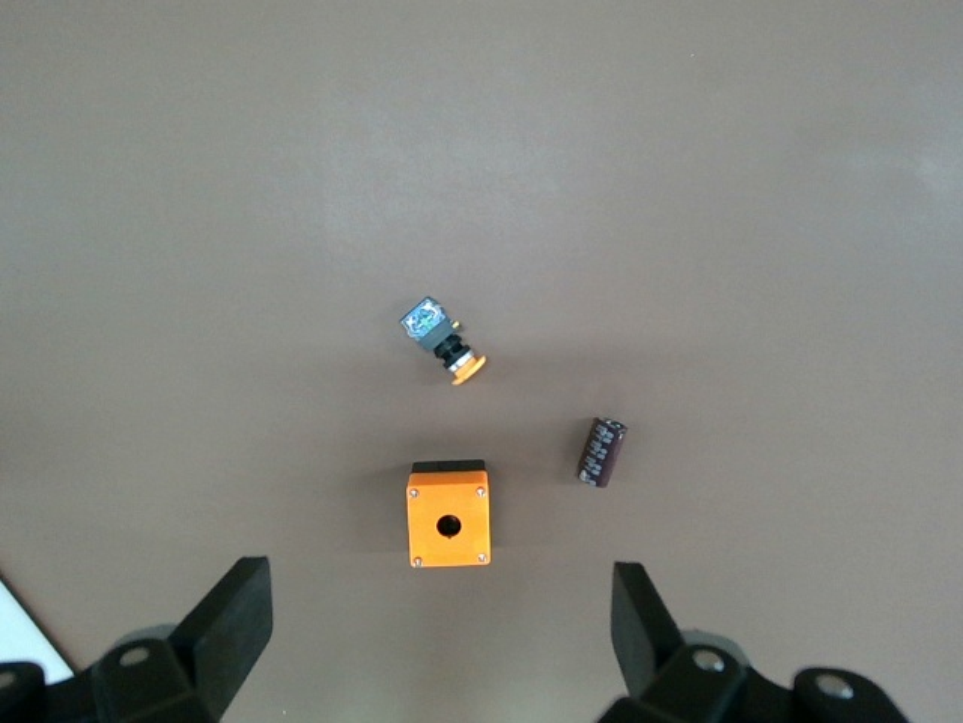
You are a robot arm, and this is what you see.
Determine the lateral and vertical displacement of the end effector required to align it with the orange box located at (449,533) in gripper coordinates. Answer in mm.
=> 18 mm to the left, 135 mm down
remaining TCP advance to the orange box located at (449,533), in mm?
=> 348 mm
